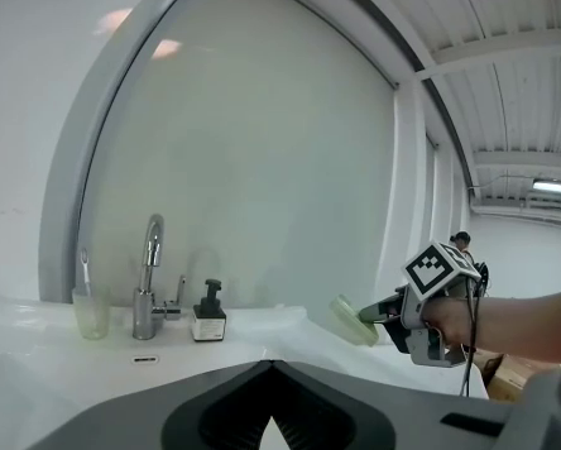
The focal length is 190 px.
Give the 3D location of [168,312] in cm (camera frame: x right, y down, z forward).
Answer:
(-23.7, 17.8, 33.4)

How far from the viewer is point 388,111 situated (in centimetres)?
132.2

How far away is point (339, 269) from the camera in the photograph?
941 millimetres

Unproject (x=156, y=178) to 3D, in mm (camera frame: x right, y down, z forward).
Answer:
(-364, -150, 508)

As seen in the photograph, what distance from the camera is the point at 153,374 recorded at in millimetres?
255

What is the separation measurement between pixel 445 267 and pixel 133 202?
27.25 inches

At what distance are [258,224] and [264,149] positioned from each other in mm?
284

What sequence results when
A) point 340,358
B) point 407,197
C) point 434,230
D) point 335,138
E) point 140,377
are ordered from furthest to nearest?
point 434,230, point 407,197, point 335,138, point 340,358, point 140,377

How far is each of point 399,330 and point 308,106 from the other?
0.939 metres

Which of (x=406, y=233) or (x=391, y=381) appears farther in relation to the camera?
(x=406, y=233)

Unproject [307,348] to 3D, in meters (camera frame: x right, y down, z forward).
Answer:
(0.076, 0.321, 0.433)

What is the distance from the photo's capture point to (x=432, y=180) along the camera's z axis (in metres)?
1.895

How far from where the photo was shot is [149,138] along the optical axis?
0.497m

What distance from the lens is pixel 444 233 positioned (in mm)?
1729

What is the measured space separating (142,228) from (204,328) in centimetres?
34.8

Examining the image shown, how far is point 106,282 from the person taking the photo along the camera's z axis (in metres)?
0.407

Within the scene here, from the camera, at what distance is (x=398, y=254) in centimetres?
114.5

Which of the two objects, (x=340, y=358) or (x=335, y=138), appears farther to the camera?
(x=335, y=138)

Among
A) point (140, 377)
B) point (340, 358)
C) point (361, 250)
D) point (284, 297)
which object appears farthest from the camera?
point (361, 250)

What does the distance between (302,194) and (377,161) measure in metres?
0.695

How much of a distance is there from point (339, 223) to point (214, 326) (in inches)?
30.01

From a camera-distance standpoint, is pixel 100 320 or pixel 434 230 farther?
pixel 434 230

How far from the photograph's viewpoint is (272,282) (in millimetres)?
719
